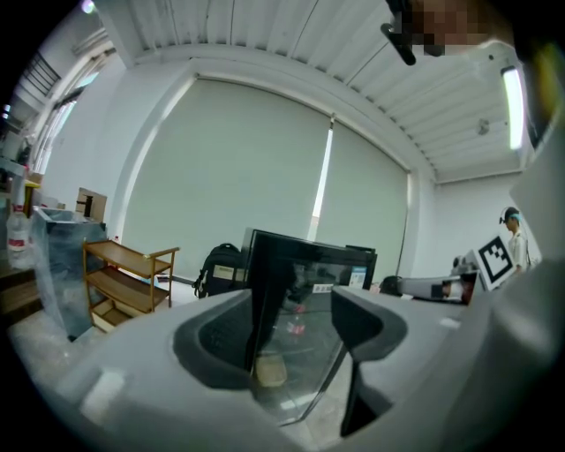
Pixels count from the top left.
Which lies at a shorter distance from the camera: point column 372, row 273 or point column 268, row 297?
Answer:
Point column 268, row 297, it seems.
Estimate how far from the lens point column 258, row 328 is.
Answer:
25.7 centimeters, roughly.
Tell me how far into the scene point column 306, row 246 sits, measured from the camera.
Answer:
I'd say 28.9 centimeters.
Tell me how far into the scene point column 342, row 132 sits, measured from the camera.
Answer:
I'd estimate 138.3 centimeters.
